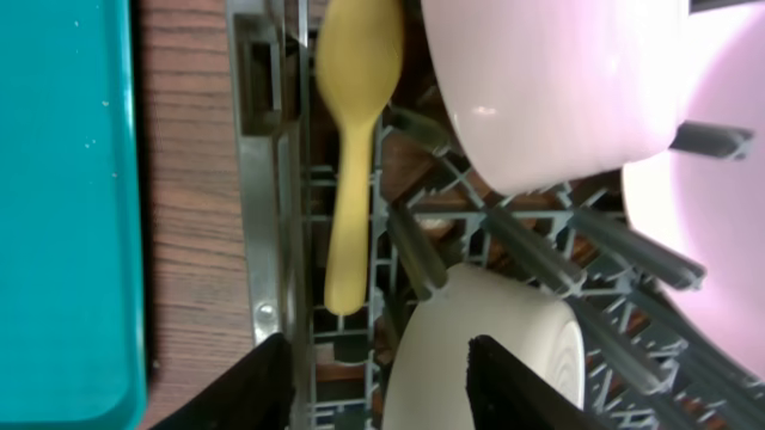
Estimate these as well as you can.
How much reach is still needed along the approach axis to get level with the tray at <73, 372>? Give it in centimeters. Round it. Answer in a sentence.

The fingertips would draw even with the tray at <73, 372> after a forward move of 9 centimeters.

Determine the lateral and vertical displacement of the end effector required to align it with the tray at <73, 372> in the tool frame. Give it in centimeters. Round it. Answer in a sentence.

To center the tray at <73, 372> on the tool axis, the gripper moves 18 centimeters to the left and 11 centimeters down.

